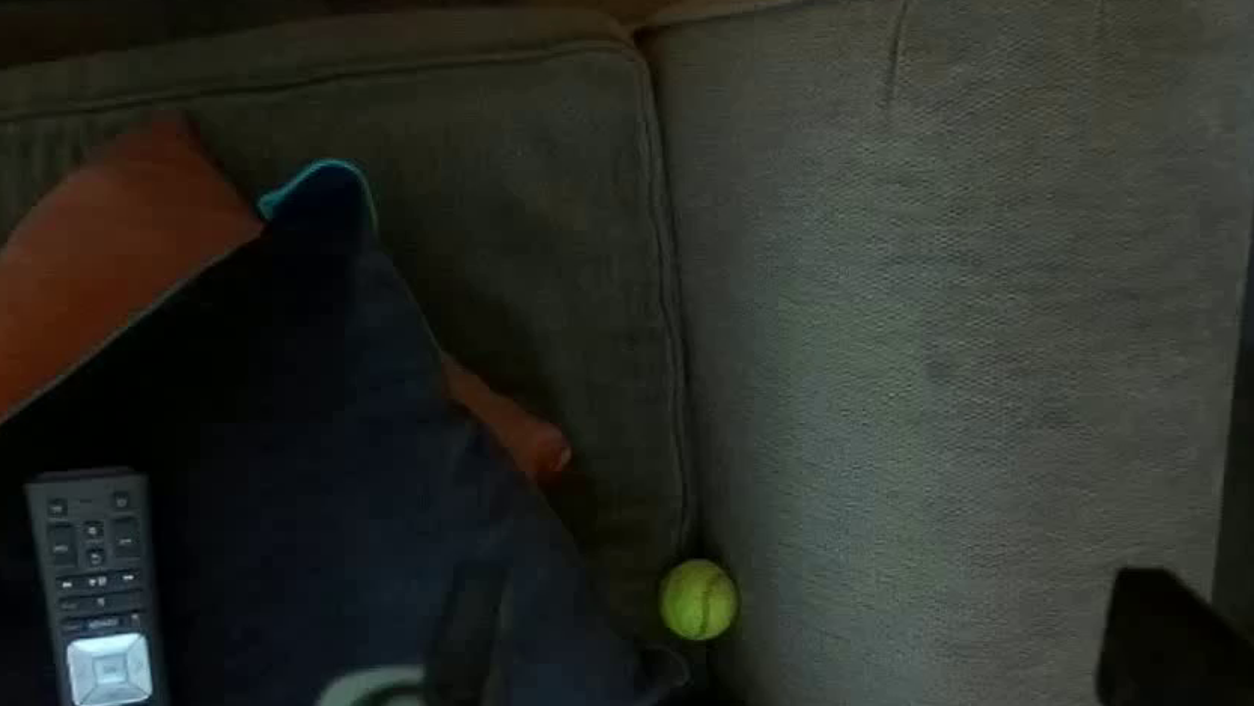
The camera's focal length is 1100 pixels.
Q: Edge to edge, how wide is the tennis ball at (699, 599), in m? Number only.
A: 0.062
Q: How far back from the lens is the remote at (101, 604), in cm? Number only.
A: 50.1
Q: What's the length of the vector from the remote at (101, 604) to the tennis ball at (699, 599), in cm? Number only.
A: 46.7
